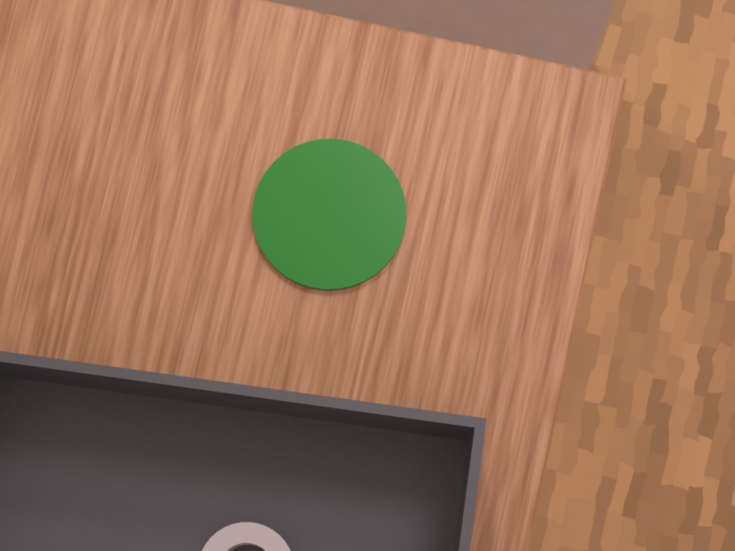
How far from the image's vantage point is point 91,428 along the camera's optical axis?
122.8 cm

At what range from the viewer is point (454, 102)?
1.268 m

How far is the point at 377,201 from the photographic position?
125.2 cm

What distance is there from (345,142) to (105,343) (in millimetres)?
187

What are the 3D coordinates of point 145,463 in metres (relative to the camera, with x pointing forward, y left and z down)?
(1.225, 0.130, 0.110)

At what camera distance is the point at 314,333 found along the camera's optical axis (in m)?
1.242

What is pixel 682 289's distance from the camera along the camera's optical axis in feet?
6.596

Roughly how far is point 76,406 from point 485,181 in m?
0.278

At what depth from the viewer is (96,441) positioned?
48.30 inches

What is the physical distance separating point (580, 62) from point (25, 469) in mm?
929

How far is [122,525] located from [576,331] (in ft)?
2.825

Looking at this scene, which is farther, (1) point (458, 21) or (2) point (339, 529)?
(1) point (458, 21)

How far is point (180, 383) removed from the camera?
1.161 m

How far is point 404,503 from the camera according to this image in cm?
122.1

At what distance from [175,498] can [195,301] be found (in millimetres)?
117

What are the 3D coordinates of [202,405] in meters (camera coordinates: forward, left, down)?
(1.231, 0.097, 0.077)

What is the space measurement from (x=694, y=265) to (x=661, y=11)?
257 mm

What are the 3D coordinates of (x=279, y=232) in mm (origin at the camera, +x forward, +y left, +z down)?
(1249, 52, -26)

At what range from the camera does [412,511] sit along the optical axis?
1.220 meters

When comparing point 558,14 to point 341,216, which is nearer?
point 341,216
